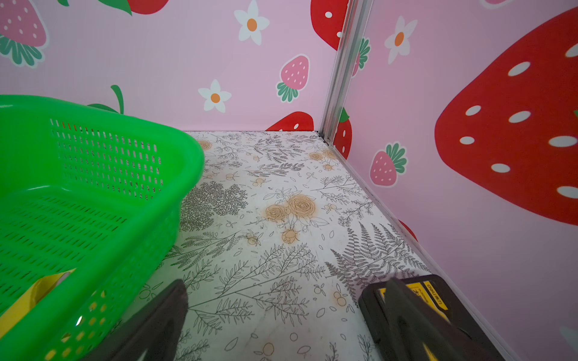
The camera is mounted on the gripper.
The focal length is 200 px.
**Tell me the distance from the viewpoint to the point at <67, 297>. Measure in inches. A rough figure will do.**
About 3 in.

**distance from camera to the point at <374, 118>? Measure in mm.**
About 393 mm.

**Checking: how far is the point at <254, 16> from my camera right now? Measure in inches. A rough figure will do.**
About 15 in.

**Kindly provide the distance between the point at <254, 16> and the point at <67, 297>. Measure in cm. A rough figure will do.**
About 44 cm.

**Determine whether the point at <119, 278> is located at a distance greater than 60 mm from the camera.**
Yes.

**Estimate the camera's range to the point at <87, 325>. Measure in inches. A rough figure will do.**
About 5 in.

